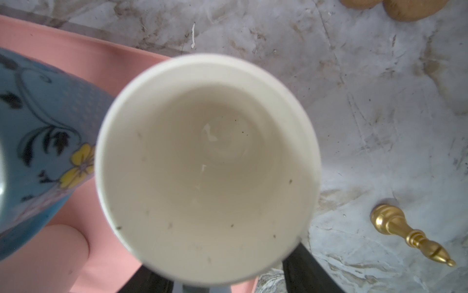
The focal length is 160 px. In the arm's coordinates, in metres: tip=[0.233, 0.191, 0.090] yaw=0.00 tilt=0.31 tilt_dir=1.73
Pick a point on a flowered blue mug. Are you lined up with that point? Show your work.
Flowered blue mug: pixel (38, 127)
Where the gripper would land: (232, 184)
Offset right in the image ≈ -0.075 m
Offset up in the image ≈ 0.061 m
Image right, in the arm's axes = (cos(yaw), sin(yaw)) = (cos(0.00), sin(0.00)) = (1.000, 0.000)
Image up, in the arm's axes = (-sin(yaw), cos(yaw)) = (0.000, 1.000)
Move = offset right × image right + offset up × image up = -0.075 × (1.000, 0.000) + 0.061 × (0.000, 1.000) = (-0.075, 0.061) m
Target = tip + move = (0.233, 0.191) + (-0.075, 0.061) = (0.158, 0.252) m
Distance to move = √((-0.075)² + 0.061²) = 0.097 m
Lined up (within 0.02 m)? 0.097 ≥ 0.02, so no
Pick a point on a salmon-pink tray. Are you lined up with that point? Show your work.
Salmon-pink tray: pixel (75, 58)
Where the gripper would land: (232, 184)
Offset right in the image ≈ -0.140 m
Offset up in the image ≈ 0.114 m
Image right, in the arm's axes = (cos(yaw), sin(yaw)) = (cos(0.00), sin(0.00)) = (1.000, 0.000)
Image up, in the arm's axes = (-sin(yaw), cos(yaw)) = (0.000, 1.000)
Move = offset right × image right + offset up × image up = -0.140 × (1.000, 0.000) + 0.114 × (0.000, 1.000) = (-0.140, 0.114) m
Target = tip + move = (0.233, 0.191) + (-0.140, 0.114) = (0.093, 0.305) m
Distance to move = √((-0.140)² + 0.114²) = 0.181 m
Lined up (within 0.02 m)? 0.181 ≥ 0.02, so no
